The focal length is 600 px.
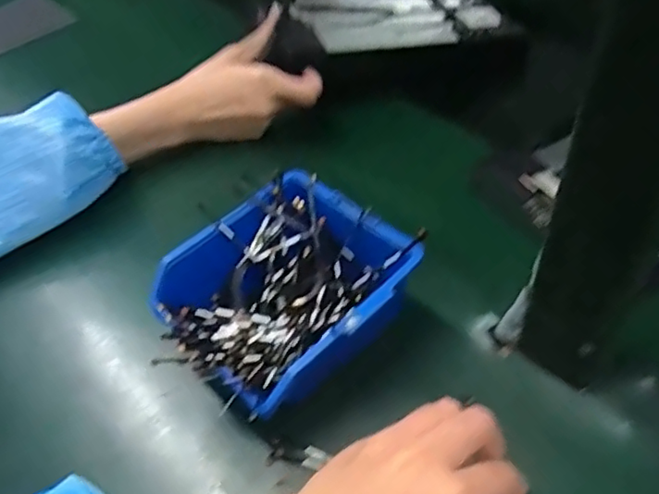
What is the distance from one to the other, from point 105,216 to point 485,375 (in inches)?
12.39

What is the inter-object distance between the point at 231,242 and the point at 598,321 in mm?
211

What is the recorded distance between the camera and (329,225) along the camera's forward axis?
37.9 centimetres

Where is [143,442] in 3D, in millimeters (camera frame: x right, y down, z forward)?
(-103, 109, 340)

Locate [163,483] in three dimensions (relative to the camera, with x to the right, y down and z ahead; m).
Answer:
(-0.088, 0.125, 0.323)

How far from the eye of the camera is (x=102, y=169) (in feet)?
1.508

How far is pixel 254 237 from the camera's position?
0.377 m

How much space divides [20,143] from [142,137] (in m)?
0.086

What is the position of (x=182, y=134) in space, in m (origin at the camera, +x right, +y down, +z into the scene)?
(-0.118, -0.091, 0.490)

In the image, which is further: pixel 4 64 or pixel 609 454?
pixel 4 64

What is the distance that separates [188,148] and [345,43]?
160 millimetres

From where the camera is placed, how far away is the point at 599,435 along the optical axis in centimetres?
31.0

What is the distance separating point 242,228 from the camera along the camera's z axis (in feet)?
1.217

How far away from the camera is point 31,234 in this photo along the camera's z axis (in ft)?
1.445

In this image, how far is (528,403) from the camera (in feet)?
1.078

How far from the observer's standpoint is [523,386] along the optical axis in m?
0.336

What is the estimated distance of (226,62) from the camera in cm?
49.1

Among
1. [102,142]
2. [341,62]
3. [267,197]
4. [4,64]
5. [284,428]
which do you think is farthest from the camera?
[4,64]

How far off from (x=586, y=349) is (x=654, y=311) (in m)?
0.094

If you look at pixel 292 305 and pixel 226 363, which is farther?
pixel 292 305

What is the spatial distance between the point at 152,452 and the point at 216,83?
280mm

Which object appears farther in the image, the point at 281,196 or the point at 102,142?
the point at 102,142

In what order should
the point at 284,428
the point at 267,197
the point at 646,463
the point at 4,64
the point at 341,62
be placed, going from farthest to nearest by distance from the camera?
the point at 4,64 → the point at 341,62 → the point at 267,197 → the point at 284,428 → the point at 646,463
